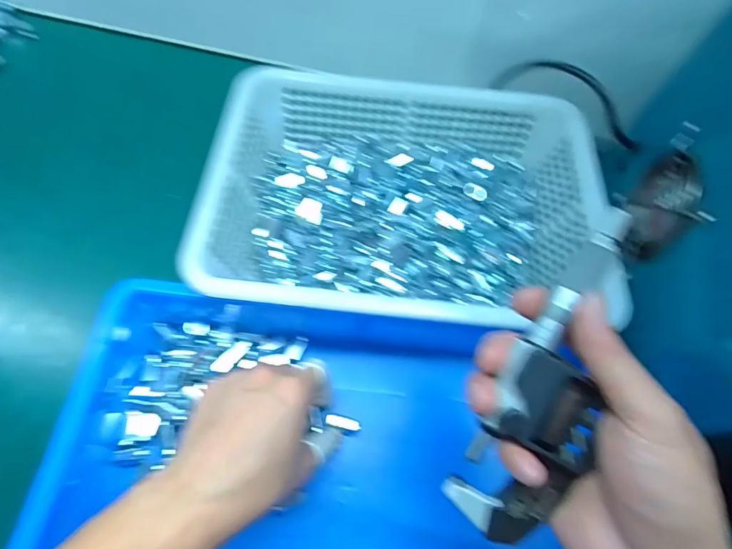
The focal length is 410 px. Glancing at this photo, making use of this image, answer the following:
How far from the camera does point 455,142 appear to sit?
1.375ft

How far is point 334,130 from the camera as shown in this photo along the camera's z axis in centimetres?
41.5

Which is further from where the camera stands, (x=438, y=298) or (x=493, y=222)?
(x=493, y=222)

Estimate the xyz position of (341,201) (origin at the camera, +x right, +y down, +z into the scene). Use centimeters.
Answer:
(-2.4, -6.9, 38.6)

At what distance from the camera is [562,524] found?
0.637 feet

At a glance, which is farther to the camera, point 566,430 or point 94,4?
point 94,4

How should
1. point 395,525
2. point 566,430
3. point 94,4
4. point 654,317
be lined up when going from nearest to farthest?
point 566,430 → point 395,525 → point 654,317 → point 94,4

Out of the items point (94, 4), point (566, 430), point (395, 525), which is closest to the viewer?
point (566, 430)

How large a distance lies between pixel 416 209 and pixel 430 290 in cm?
9.4

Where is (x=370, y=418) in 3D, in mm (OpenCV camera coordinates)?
(4, 113, 322)

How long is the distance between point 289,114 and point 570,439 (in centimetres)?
36.2

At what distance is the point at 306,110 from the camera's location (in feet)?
1.324

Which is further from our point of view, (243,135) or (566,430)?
(243,135)

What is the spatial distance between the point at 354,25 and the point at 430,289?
1.805 ft

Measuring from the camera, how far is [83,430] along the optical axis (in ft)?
0.855

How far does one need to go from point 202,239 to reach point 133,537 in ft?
0.615

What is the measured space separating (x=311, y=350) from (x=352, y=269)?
0.078m

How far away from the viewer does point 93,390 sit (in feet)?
0.879

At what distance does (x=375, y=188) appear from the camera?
39.2 cm

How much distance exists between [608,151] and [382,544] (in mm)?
412

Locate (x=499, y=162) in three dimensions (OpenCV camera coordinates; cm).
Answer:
(13.3, -11.2, 41.0)

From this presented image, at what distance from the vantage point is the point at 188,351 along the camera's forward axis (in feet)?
1.073

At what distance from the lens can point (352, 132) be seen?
41.5 centimetres
